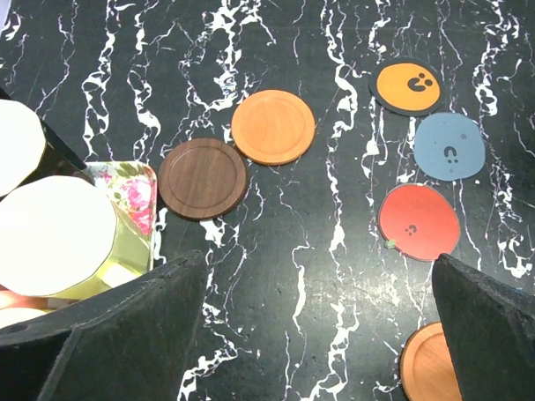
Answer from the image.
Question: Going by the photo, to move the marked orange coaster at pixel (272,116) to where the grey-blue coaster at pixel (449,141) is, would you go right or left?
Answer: Right.

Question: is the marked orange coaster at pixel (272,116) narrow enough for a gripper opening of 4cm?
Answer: No.

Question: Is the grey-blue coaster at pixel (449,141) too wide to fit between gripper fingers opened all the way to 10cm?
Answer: No.

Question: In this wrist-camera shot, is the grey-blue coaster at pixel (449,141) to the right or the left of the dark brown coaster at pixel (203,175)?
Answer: Right.

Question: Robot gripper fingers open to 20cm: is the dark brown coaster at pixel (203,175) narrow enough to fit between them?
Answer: Yes.

